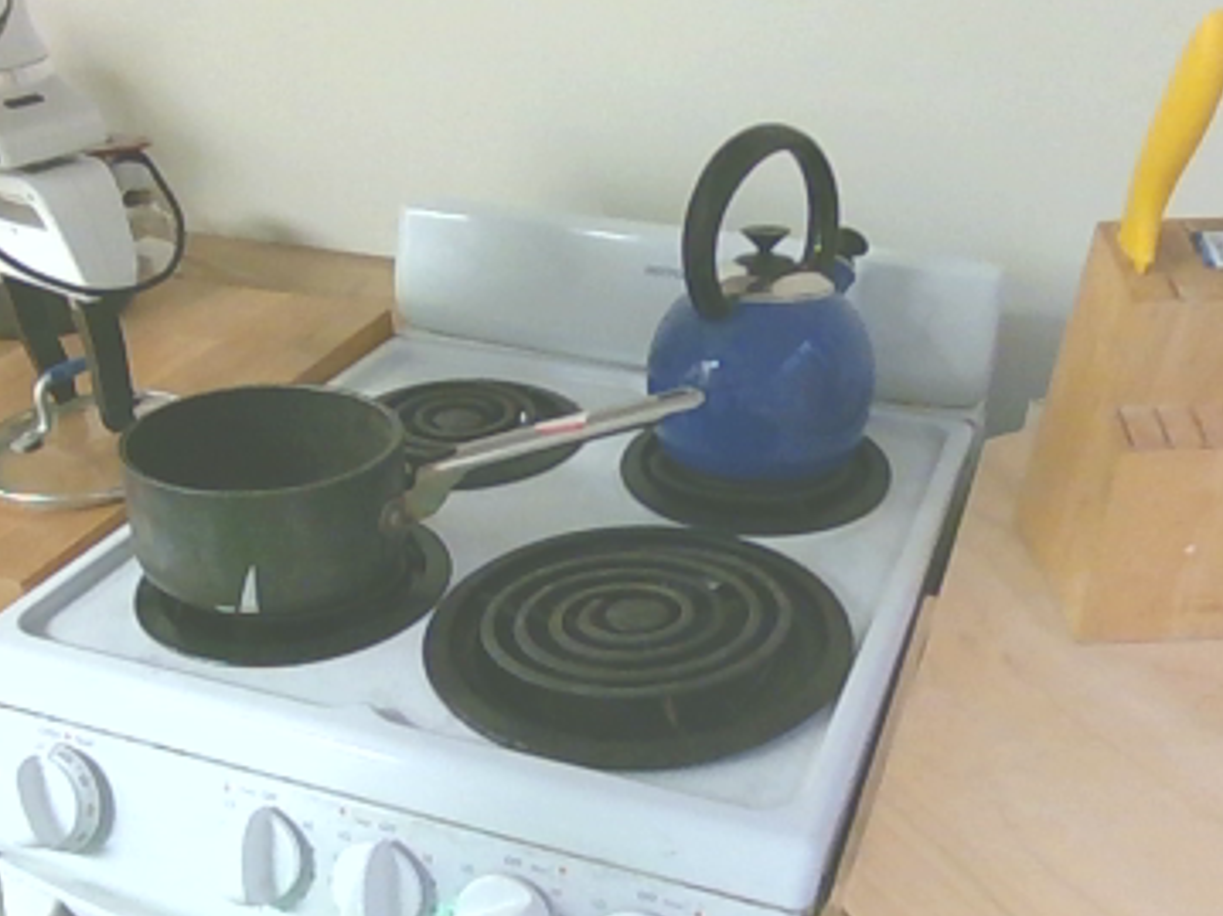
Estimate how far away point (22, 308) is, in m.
0.877
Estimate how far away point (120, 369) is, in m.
0.841
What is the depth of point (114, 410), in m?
0.851
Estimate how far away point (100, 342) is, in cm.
82.2
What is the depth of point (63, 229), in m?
0.746
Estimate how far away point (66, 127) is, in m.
0.742
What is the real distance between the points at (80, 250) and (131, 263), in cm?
3.1
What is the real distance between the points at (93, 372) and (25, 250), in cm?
8.1
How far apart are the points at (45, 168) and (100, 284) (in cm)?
6.8
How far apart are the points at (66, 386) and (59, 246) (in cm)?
18.0
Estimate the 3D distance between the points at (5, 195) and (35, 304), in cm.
10.4
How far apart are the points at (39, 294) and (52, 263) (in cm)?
11.5
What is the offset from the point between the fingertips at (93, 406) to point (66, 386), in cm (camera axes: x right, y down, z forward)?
-2.8, -1.8, 2.2
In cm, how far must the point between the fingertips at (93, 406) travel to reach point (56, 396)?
4.0
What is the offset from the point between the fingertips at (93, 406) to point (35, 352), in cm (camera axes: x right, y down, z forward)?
-3.9, -3.7, 0.0
